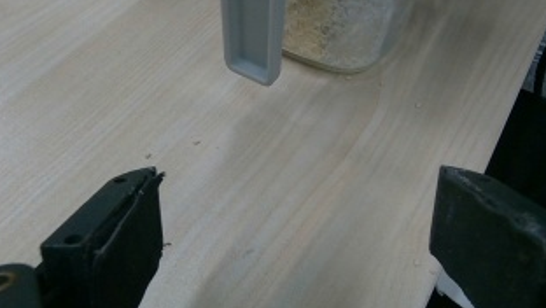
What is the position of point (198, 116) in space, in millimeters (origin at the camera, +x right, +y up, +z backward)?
(-32, 16, -162)

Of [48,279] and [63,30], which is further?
[63,30]

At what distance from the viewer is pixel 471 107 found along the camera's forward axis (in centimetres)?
16.7

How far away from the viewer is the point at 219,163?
0.150 meters

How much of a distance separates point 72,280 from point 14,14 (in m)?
0.196

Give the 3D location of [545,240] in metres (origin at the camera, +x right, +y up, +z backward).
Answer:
(0.044, -0.014, -0.062)

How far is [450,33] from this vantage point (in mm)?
192

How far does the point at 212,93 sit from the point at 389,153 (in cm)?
8.0

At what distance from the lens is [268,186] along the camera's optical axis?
0.145 meters

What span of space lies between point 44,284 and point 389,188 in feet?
0.385

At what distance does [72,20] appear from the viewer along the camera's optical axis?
0.644 feet

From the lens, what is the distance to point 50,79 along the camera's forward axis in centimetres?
17.3

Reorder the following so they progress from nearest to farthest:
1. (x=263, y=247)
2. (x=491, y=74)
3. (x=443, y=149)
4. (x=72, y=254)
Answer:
(x=72, y=254) < (x=263, y=247) < (x=443, y=149) < (x=491, y=74)

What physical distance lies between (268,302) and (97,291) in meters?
0.070

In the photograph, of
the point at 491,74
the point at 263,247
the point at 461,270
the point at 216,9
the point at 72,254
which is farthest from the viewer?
the point at 216,9

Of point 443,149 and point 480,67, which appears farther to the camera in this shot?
point 480,67

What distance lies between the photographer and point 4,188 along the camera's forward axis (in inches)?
5.60

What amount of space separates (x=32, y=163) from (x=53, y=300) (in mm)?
108

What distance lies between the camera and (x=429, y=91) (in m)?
0.172

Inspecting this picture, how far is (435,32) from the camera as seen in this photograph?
0.193 metres

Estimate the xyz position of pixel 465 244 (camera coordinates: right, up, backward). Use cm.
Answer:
(4.1, -1.9, -8.1)

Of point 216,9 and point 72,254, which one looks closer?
point 72,254

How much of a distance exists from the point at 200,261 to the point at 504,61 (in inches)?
6.55
